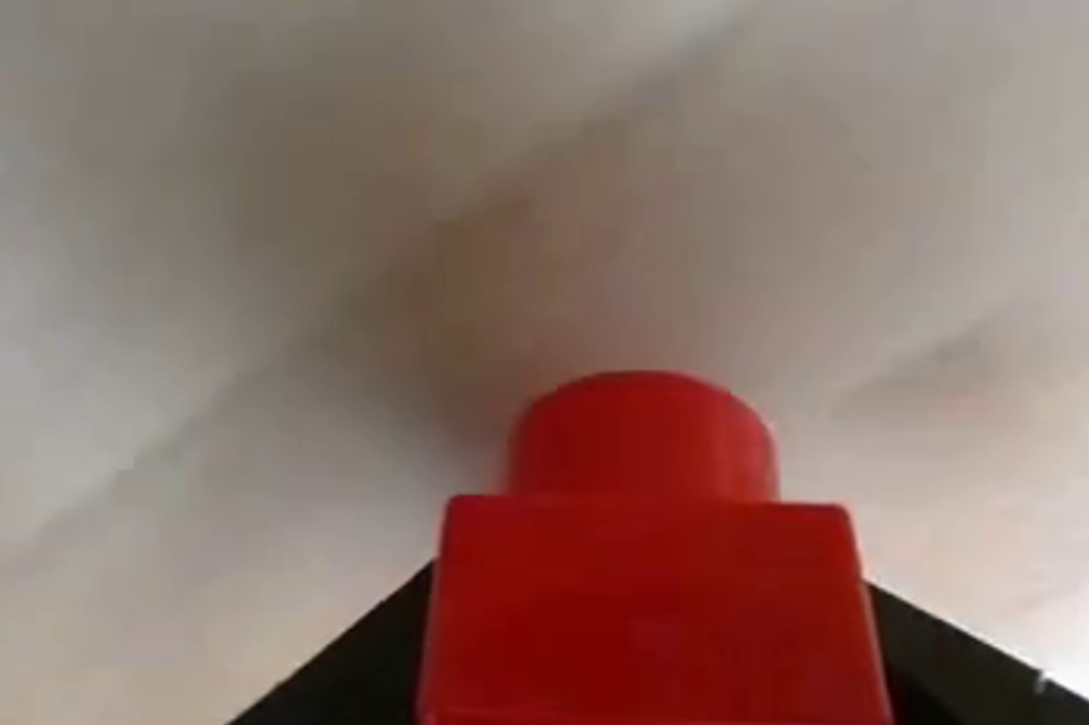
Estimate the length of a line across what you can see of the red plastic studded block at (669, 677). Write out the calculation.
Physical span ≈ 3.2 cm
Edge pixels: (423, 664), (882, 689)
Span in the image = √((882 - 423)² + (689 - 664)²) = 460 px
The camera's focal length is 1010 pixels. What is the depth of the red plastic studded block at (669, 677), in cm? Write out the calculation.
Distance from the camera = focal length × physical span / span in the image = 1010 × 3.2 / 460 = 7.0 cm
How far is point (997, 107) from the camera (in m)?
0.104
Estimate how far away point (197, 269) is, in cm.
10.7
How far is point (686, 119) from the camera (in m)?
0.103
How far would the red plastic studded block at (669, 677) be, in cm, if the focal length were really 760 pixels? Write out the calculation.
Distance from the camera = focal length × physical span / span in the image = 760 × 3.2 / 460 = 5.3 cm
